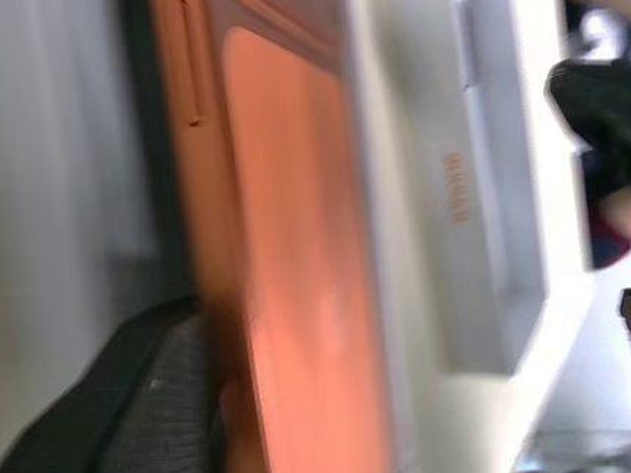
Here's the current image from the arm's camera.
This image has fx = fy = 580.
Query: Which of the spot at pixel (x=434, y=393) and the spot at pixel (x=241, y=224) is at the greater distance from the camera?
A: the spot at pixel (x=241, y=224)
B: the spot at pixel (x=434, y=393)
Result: B
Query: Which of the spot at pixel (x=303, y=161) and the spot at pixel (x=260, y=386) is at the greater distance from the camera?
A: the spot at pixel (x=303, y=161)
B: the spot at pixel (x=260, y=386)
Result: A
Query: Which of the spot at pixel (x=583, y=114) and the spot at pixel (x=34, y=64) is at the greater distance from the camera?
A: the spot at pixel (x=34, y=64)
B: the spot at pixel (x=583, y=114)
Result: B
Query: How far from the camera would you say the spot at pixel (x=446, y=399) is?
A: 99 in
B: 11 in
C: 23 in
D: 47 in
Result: B
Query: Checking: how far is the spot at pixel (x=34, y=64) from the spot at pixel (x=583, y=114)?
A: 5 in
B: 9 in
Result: A
